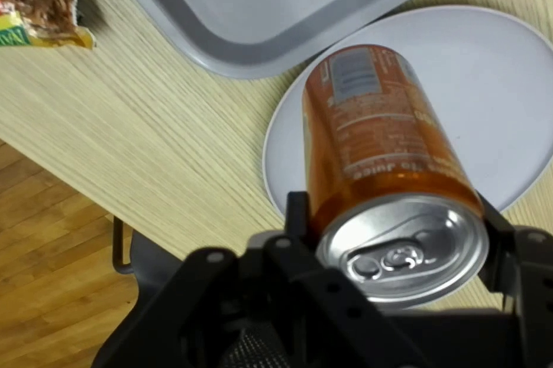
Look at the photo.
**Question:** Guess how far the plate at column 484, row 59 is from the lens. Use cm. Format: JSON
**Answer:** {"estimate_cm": 33.5}

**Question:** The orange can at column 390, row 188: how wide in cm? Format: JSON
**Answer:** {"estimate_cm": 5.0}

